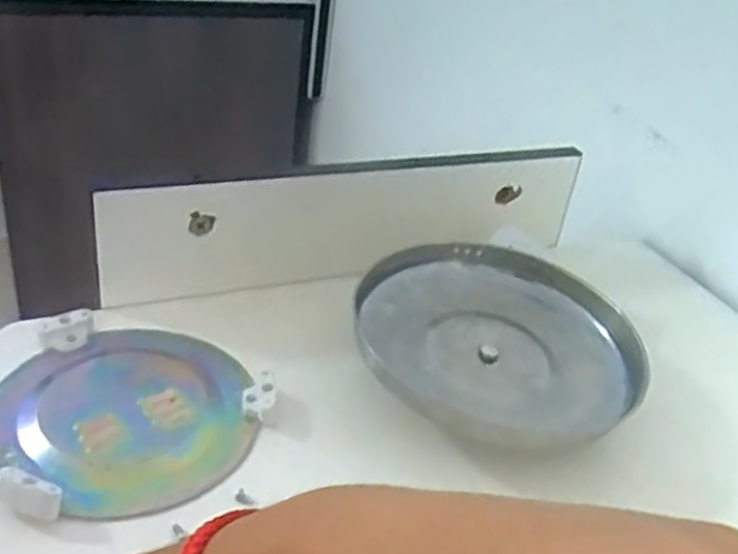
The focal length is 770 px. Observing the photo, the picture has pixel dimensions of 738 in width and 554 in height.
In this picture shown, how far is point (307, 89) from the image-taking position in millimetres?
1394

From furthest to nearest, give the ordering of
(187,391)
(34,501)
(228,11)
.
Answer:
(228,11) → (187,391) → (34,501)

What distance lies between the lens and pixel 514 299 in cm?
54.9

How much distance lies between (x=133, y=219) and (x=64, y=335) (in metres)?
0.087

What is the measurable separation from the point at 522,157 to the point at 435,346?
0.677 feet

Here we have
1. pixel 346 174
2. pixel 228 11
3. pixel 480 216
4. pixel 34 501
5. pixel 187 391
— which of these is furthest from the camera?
pixel 228 11

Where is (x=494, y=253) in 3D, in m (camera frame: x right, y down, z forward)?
(0.094, -0.017, 0.578)

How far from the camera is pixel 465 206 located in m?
0.614

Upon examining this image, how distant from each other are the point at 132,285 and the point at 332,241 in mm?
148

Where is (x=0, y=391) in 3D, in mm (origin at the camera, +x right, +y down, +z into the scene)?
(-220, 68, 460)

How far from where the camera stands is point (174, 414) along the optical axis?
0.450 metres

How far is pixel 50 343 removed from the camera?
1.612ft

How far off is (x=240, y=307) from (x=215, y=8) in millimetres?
779

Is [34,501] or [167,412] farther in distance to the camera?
[167,412]

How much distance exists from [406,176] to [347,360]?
0.159 metres

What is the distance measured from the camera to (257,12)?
1241mm

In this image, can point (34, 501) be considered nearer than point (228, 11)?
Yes

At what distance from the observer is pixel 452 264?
0.566 meters

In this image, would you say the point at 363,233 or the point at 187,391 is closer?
the point at 187,391

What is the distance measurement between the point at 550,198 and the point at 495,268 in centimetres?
13.1

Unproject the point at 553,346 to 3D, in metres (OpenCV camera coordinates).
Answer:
(0.125, 0.047, 0.521)

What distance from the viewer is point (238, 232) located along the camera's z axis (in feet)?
1.810

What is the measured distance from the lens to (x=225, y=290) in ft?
1.883
